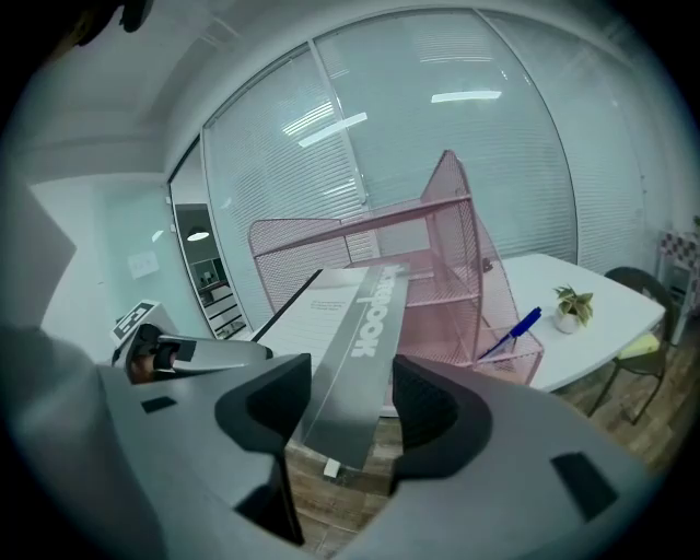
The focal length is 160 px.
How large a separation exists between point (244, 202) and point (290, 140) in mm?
470

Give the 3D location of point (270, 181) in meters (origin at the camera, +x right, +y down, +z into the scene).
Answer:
(-0.447, -0.541, 0.799)

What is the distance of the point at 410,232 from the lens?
67.4cm

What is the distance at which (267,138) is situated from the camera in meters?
0.730

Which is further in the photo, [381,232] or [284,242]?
[381,232]

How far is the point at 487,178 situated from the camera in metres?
0.514

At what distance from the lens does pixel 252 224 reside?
18.5 cm

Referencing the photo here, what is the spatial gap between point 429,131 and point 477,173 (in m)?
0.269

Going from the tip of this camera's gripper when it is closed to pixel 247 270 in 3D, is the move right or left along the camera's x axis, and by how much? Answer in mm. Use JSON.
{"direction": "left", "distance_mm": 691}

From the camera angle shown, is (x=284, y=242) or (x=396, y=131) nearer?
(x=284, y=242)

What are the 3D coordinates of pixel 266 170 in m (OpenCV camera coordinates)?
(-0.480, -0.613, 0.788)

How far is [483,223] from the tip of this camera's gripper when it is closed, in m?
0.798

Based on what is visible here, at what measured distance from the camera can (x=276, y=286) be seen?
20.7 cm

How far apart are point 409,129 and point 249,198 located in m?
0.941

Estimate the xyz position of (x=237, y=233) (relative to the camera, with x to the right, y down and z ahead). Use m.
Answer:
(-0.749, -0.291, 0.958)

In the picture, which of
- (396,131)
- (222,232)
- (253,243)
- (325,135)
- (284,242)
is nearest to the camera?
(253,243)

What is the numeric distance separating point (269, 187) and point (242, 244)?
0.421 meters

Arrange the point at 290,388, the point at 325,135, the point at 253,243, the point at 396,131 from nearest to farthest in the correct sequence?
the point at 290,388
the point at 253,243
the point at 396,131
the point at 325,135

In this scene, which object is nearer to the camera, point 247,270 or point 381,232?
point 381,232

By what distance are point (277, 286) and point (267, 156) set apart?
0.970m

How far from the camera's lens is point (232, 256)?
3.371 feet

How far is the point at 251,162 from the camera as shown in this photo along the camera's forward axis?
799mm

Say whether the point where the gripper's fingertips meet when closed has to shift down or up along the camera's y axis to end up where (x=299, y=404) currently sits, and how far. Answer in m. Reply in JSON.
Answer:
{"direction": "down", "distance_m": 0.019}

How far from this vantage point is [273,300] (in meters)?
0.205

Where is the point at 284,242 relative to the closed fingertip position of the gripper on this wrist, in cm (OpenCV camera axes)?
(-9.1, -10.5, 12.9)

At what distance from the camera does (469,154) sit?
506 mm

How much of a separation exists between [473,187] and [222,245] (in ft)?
5.059
